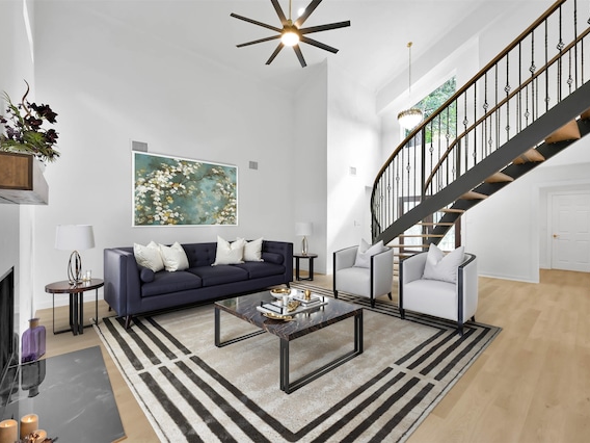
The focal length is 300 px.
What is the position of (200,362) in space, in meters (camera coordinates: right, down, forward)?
(-0.77, 1.16, 2.51)

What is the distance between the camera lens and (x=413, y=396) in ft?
6.53

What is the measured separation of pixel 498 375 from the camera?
2239 millimetres

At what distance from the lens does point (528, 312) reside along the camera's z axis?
370 centimetres

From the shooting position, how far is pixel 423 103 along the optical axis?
7.44 meters

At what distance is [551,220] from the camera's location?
705cm

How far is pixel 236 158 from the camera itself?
19.2 feet

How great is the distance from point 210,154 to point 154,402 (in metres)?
4.29

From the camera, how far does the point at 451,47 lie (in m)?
6.25

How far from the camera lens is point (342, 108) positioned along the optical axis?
6.59 metres

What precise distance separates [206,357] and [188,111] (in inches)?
164

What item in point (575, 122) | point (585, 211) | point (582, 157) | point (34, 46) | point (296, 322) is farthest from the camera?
point (585, 211)

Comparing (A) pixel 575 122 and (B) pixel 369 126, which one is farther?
(B) pixel 369 126

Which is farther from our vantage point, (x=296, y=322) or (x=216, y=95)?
(x=216, y=95)

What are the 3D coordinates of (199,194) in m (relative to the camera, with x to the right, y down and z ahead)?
(-1.64, -0.46, 5.30)

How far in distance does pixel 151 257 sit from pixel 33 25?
10.6 ft

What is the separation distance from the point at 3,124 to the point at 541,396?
12.4 feet

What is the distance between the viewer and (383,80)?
7339 millimetres

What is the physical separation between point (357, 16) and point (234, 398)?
6.00 metres

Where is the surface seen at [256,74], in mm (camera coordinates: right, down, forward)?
(-776, -2946, 6091)

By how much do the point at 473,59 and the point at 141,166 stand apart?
6.72 metres

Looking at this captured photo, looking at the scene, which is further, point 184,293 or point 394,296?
point 394,296

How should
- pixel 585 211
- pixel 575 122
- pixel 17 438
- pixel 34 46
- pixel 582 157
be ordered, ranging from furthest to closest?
1. pixel 585 211
2. pixel 582 157
3. pixel 34 46
4. pixel 575 122
5. pixel 17 438
